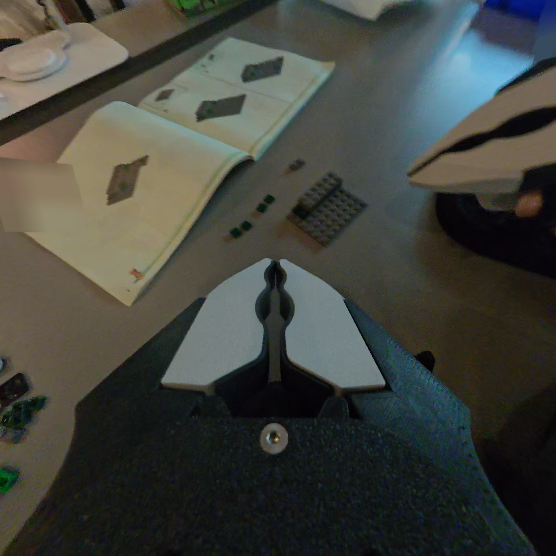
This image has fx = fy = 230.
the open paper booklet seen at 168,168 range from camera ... 23 cm
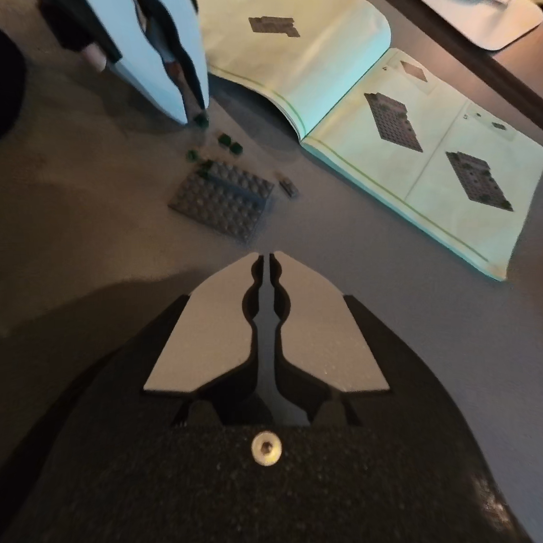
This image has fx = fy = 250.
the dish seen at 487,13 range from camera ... 33 cm
